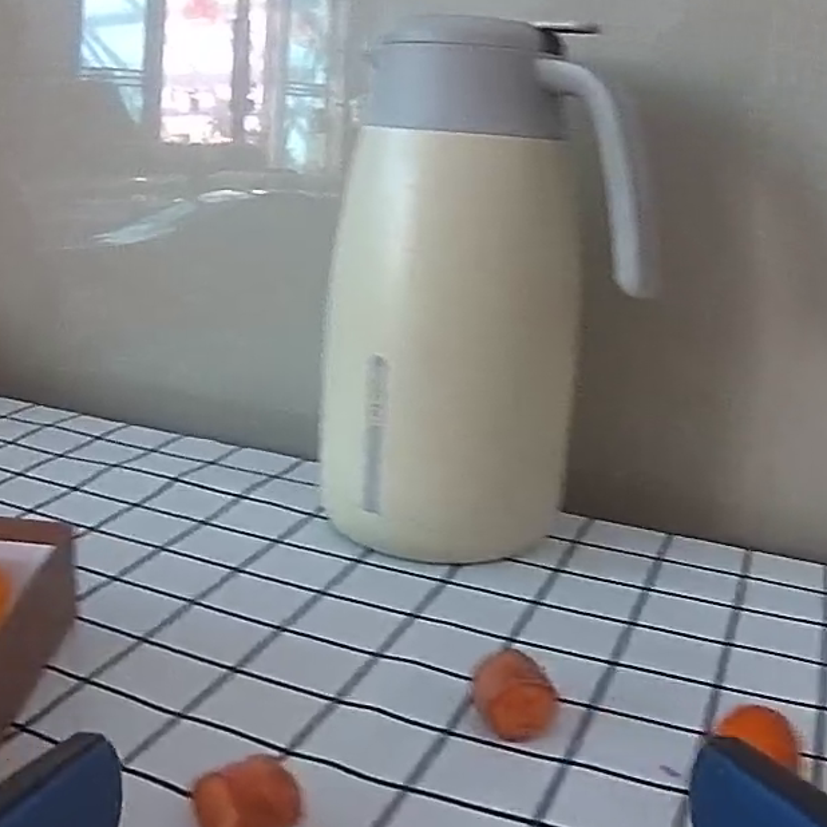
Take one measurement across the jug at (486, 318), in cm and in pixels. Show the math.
Real size: about 27.1 cm
Opposite edges: (465, 561), (514, 21)
Apparent size = sqrt((514 - 465)^2 + (561 - 21)^2) = 542 px
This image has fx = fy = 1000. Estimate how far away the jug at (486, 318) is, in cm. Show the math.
Depth = focal length * real size / apparent size = 1000 * 27.1 / 542 = 50.0 cm
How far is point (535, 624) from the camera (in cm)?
46.5
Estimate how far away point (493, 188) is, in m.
0.455
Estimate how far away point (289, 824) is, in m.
0.309
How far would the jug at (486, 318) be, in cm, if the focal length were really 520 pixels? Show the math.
Depth = focal length * real size / apparent size = 520 * 27.1 / 542 = 26.0 cm
